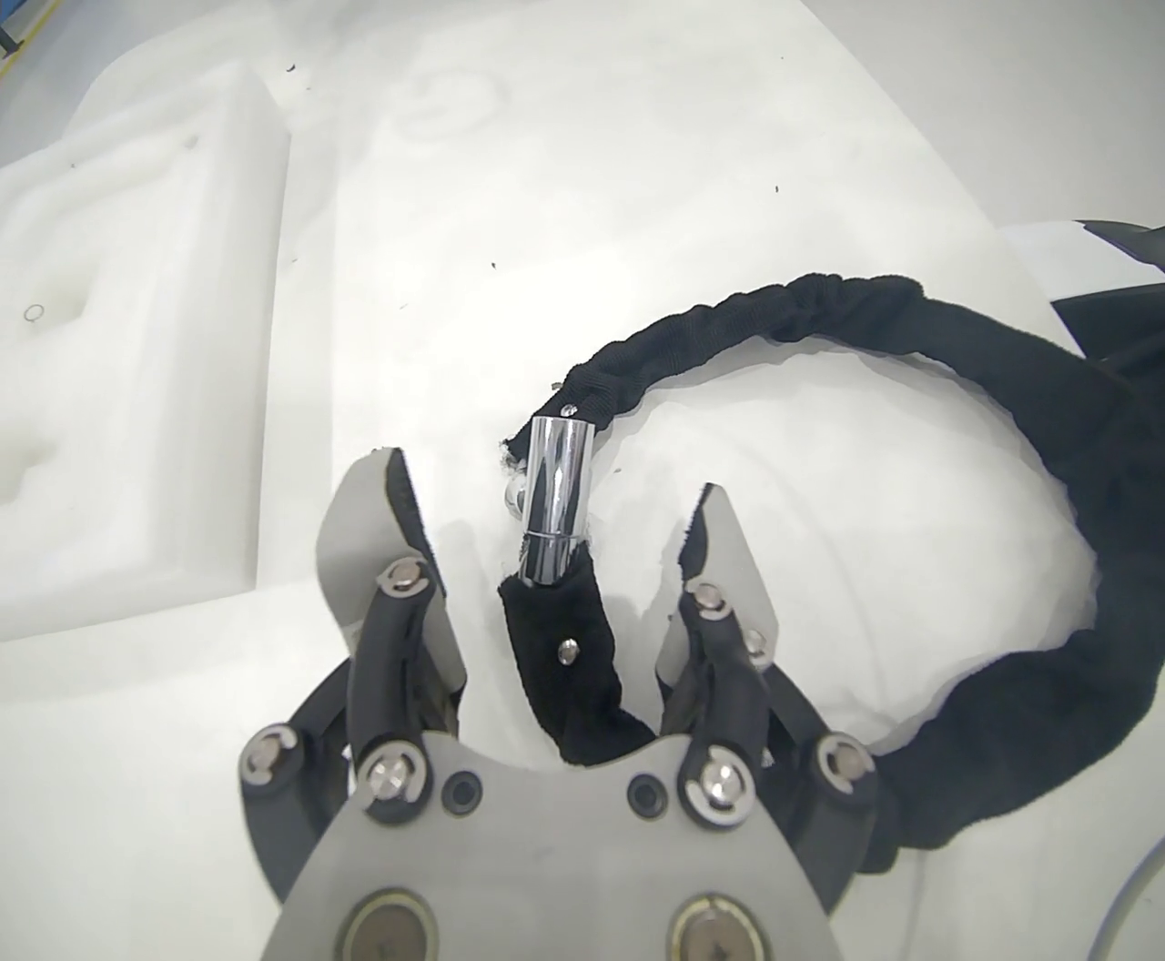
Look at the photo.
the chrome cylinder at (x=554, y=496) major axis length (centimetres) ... 4.5
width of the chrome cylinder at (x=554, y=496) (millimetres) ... 17
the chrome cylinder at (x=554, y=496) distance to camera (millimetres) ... 115
